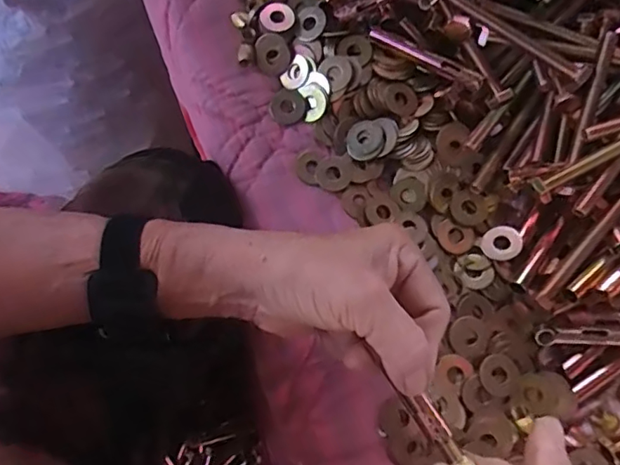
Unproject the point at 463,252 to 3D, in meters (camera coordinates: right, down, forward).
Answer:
(0.103, 0.013, 0.378)

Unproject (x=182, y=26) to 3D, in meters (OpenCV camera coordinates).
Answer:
(-0.095, -0.154, 0.397)

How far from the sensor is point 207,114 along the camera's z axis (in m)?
0.384

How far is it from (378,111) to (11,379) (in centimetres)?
30.6

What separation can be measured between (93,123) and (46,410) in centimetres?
44.1

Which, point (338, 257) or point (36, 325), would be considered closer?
point (338, 257)

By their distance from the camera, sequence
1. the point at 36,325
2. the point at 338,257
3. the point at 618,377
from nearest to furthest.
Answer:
the point at 338,257, the point at 36,325, the point at 618,377

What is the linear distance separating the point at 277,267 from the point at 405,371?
0.074m

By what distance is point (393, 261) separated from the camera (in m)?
0.274

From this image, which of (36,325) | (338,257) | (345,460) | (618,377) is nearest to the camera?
(338,257)

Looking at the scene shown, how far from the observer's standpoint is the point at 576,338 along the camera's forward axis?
1.168ft

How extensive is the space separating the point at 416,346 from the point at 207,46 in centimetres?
26.4

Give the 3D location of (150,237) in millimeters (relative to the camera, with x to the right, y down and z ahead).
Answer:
(-82, 3, 273)

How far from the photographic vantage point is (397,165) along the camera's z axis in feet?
1.264

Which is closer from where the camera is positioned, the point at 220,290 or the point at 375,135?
the point at 220,290

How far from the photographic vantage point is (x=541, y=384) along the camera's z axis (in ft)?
1.149

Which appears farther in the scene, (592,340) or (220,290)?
(592,340)

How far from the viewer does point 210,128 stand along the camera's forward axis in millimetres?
381

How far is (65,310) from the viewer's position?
0.949 feet

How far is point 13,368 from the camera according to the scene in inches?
13.27

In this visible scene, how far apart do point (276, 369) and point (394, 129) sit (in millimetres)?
179

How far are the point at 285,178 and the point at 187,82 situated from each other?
0.352ft

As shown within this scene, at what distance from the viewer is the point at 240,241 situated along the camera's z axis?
0.268m
